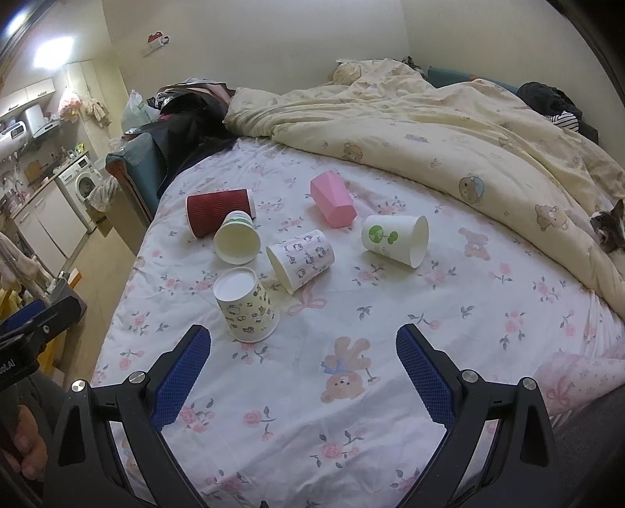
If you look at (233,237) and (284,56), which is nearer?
(233,237)

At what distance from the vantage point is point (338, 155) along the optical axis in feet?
1.795

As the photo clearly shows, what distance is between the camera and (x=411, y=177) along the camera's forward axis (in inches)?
16.80

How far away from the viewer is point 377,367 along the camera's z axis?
0.225 m

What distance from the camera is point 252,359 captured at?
25.9 centimetres

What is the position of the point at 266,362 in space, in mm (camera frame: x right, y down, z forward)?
(-41, 116, 254)

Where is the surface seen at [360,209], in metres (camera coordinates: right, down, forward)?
(0.104, -0.091, 0.419)

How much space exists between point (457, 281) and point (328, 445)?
0.247m

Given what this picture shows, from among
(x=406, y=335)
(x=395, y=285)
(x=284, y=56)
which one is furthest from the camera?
(x=284, y=56)

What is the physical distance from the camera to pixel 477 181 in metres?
0.308

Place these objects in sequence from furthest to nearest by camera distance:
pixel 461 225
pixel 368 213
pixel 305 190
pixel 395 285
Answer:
pixel 305 190 → pixel 368 213 → pixel 461 225 → pixel 395 285

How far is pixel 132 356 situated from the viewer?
0.262m

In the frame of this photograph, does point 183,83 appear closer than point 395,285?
No

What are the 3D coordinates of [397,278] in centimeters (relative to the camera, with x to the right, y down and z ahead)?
(12.7, 2.4, 30.3)

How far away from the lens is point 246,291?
0.246 meters

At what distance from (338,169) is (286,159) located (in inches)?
7.26

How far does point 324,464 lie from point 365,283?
224 millimetres

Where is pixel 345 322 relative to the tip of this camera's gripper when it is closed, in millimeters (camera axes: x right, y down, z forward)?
(49, 37, 144)

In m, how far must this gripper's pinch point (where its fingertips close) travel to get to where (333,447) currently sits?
0.142

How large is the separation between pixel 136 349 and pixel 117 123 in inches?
133.38

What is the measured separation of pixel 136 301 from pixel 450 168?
0.594m

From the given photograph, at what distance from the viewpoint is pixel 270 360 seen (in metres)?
0.256

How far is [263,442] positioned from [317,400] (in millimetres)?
71

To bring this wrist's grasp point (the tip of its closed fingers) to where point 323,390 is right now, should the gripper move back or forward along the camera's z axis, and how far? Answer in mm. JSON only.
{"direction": "forward", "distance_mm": 88}

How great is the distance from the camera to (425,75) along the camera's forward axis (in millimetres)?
1032

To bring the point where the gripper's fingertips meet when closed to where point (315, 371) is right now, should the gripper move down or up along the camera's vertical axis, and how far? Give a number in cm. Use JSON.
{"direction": "down", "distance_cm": 8.2}

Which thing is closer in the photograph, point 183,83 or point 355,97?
point 355,97
